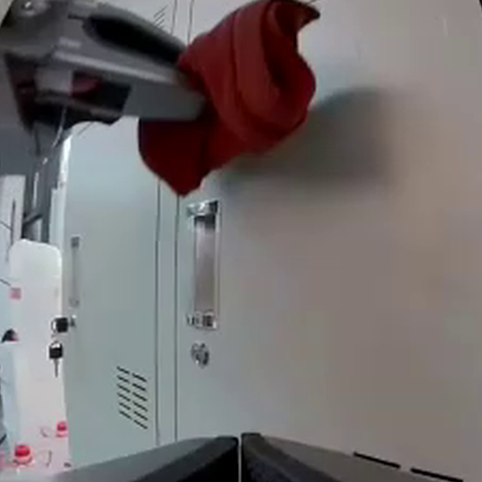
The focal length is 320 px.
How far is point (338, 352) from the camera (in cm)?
18.9
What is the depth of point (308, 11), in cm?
14.2
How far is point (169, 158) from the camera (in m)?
0.213
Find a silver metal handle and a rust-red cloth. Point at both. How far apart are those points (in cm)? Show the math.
Silver metal handle: at (203, 314), depth ≈ 26.8 cm
Rust-red cloth: at (254, 79), depth ≈ 13.0 cm
Difference in the image plane ≈ 12.5 cm
Depth difference = 26.8 − 13.0 = 13.8 cm
Distance = √(difference in the image plane² + depth difference²) = √(12.5² + 13.8²) = 18.6 cm
